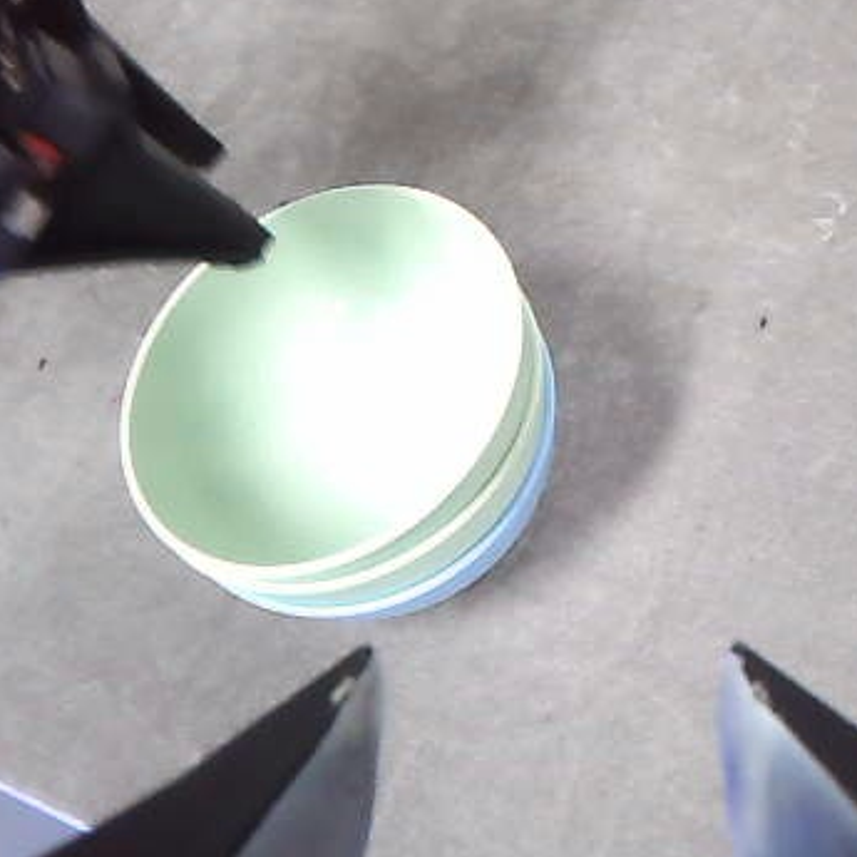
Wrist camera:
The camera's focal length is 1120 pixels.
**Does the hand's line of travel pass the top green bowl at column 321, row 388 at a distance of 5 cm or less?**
no

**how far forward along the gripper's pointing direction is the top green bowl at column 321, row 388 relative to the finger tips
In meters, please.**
0.266 m

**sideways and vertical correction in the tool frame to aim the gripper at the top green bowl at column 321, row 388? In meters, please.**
left 0.082 m / down 0.049 m

